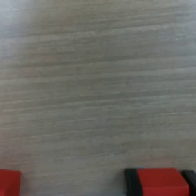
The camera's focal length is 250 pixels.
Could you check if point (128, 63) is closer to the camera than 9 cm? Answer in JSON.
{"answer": false}
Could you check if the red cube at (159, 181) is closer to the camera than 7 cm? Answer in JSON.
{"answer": false}
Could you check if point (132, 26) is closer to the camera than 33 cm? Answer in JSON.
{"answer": true}
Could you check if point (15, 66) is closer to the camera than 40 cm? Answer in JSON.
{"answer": true}
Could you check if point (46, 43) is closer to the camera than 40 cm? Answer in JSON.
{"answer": true}
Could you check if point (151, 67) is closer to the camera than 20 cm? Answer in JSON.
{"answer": true}
